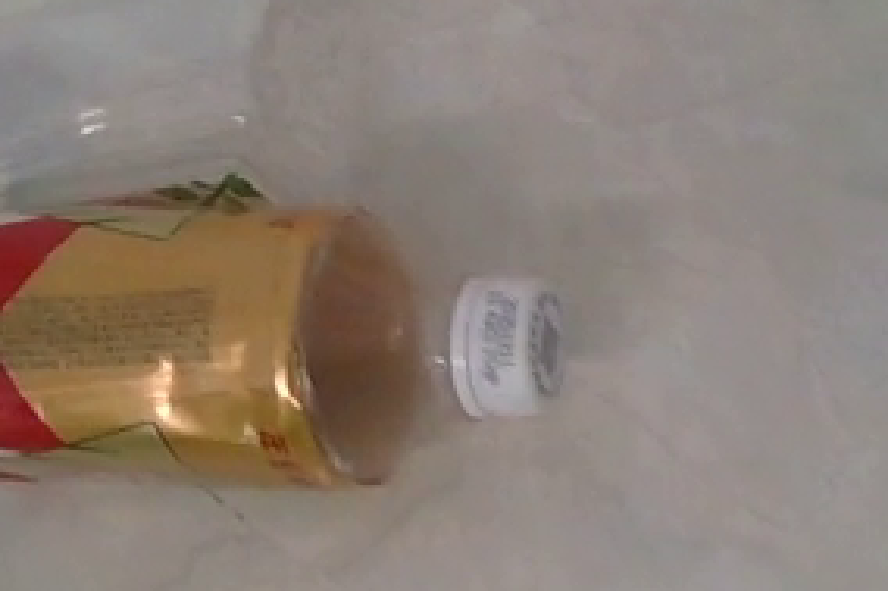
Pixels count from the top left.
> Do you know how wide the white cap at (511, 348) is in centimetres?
2.4 cm.
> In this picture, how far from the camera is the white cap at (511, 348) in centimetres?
25.6 cm.
